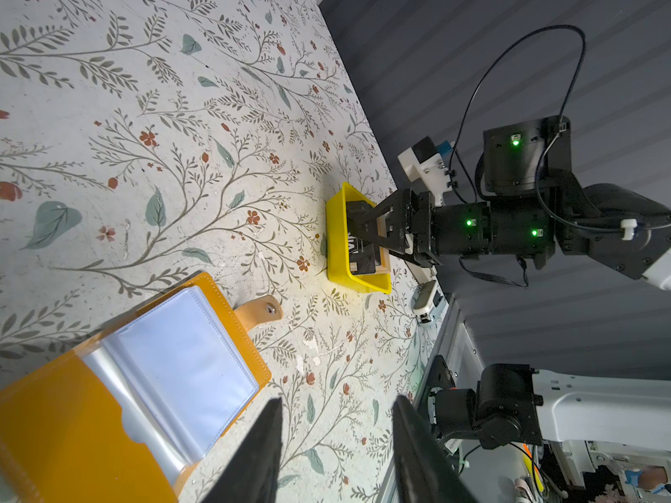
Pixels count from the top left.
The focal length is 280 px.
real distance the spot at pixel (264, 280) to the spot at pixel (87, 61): 213 mm
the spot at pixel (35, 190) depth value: 173 mm
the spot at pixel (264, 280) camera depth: 282 mm
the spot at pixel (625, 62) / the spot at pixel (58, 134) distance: 707 mm
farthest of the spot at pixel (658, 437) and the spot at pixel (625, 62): The spot at pixel (625, 62)
